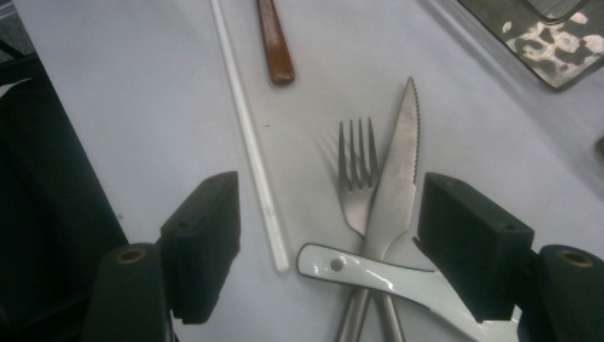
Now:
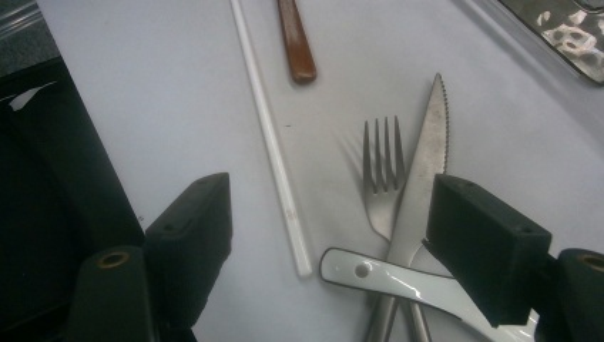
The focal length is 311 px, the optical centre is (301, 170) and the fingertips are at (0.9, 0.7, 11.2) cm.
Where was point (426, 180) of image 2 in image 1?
[399, 178]
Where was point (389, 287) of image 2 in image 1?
[363, 279]
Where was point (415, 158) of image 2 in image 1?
[388, 158]
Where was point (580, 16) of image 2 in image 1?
[539, 27]
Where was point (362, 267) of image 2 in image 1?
[337, 261]
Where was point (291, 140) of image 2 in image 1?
[270, 139]
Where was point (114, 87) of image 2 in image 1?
[92, 85]
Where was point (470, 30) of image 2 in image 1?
[441, 37]
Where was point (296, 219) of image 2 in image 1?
[274, 216]
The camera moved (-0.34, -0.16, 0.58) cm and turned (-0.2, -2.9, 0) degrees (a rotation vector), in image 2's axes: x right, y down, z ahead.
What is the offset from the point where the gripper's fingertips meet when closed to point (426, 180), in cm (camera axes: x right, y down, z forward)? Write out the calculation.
Match in image 1: (399, 178)
Lens distortion: small
Without the rotation = (399, 178) rotated by (0.2, 2.9, 0) degrees = (417, 177)
Parallax in x = 417 - 426 = -9 px, too small to triangulate
Estimated depth ≈ 16.4 cm
Right of the camera = (x - centre x) · depth / focal length = (426 - 301) · 16.4 / 311 = 6.6 cm
Down from the camera = (y - centre y) · depth / focal length = (180 - 170) · 16.4 / 311 = 0.5 cm
From the fingertips = (right, down, depth) - fingertips = (6.6, 0.5, 16.4) - (0.9, 0.7, 11.2) = (5.7, -0.2, 5.2) cm
If I closed now, would that point be between the fingertips? no
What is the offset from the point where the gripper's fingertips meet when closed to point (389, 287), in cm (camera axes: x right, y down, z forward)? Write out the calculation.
Match in image 1: (363, 279)
Lens distortion: small
Without the rotation = (363, 279) rotated by (0.2, 2.9, 0) degrees = (379, 279)
Parallax in x = 379 - 389 = -10 px
Pixels from centre = 379 - 301 = 78 px
Depth = (focal length · move right - pixels from centre · move ahead) / parallax = (311 · (-0.34) - 78 · 0.58) / (-10) = (-105.74 - 45.24) / (-10) = -150.98 / (-10) = 15.1 cm
Right of the camera = (x - centre x) · depth / focal length = (389 - 301) · 15.1 / 311 = 4.3 cm
Down from the camera = (y - centre y) · depth / focal length = (287 - 170) · 15.1 / 311 = 5.7 cm
From the fingertips = (right, down, depth) - fingertips = (4.3, 5.7, 15.1) - (0.9, 0.7, 11.2) = (3.4, 5.0, 3.9) cm
If I closed now, would that point be between the fingertips? no
